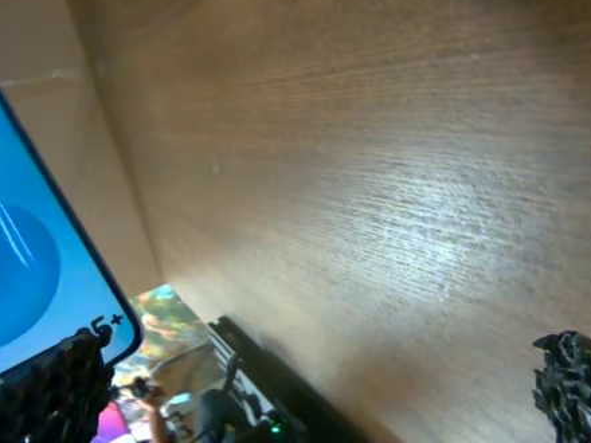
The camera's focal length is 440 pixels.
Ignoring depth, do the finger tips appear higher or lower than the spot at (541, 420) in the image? Higher
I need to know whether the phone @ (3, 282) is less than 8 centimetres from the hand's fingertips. No
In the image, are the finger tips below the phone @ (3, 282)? Yes
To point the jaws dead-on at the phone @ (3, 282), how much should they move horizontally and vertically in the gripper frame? 12.1 centimetres to the left, 2.7 centimetres down
